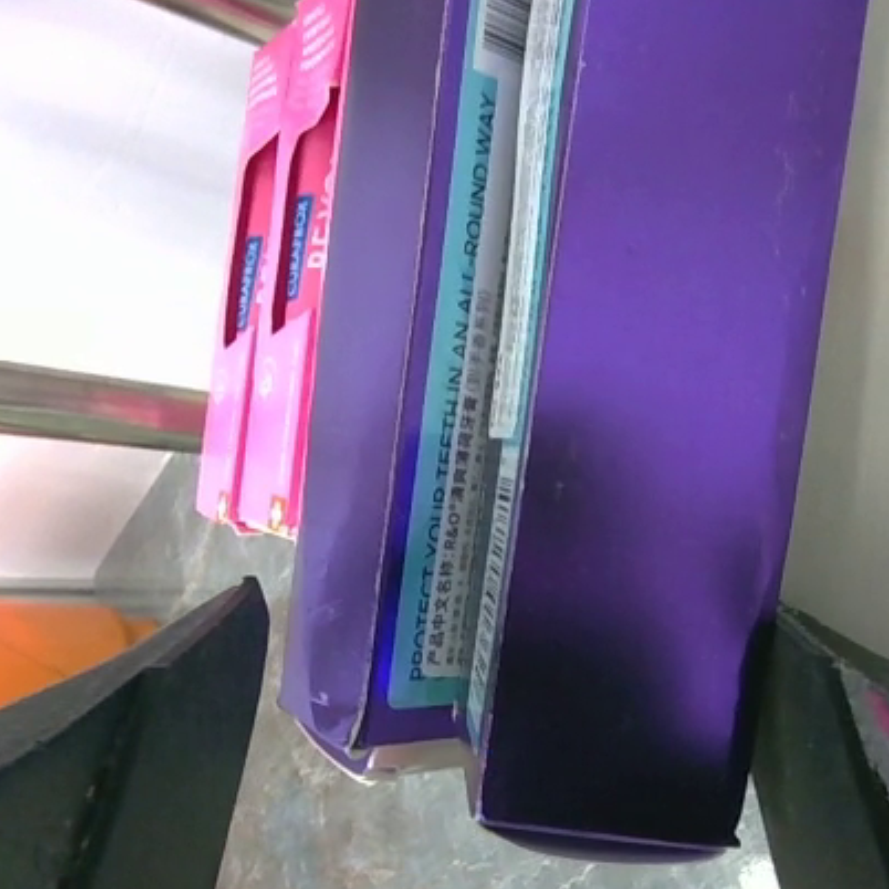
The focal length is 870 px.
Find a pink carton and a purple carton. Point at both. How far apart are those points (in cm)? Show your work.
Pink carton: at (257, 191), depth ≈ 28.2 cm
Purple carton: at (646, 467), depth ≈ 12.3 cm
Difference in the image plane ≈ 13.8 cm
Depth difference = 28.2 − 12.3 = 15.9 cm
Distance = √(difference in the image plane² + depth difference²) = √(13.8² + 15.9²) = 21.1 cm
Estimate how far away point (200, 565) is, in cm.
58.8
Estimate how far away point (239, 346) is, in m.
0.278
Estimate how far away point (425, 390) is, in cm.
15.5
